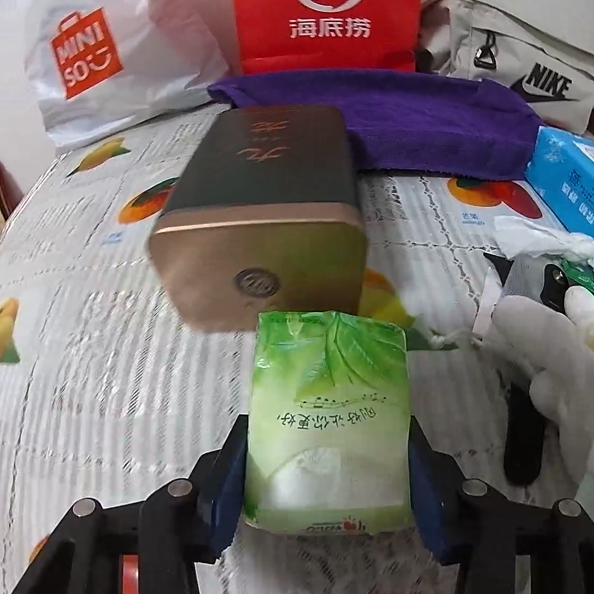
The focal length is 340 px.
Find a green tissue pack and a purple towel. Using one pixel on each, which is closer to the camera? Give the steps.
Green tissue pack: at (330, 403), depth ≈ 10.4 cm
Purple towel: at (406, 119), depth ≈ 28.1 cm
Depths: 10.4 < 28.1
Answer: green tissue pack
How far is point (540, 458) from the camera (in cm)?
11.8
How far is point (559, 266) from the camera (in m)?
0.17
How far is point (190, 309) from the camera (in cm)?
13.6
